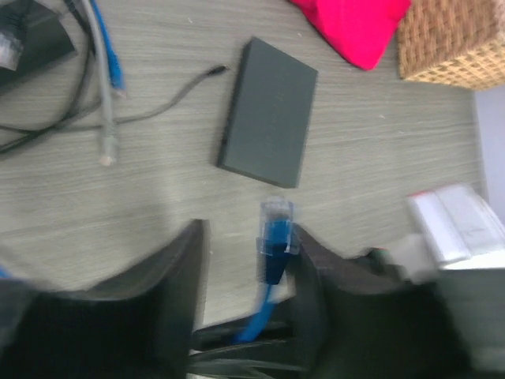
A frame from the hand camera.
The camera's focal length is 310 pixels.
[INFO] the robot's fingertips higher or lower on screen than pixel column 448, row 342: Higher
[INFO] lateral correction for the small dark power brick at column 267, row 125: Right
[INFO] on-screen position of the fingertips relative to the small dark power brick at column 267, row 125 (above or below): Below
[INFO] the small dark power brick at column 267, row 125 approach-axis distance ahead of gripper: 20.9 centimetres
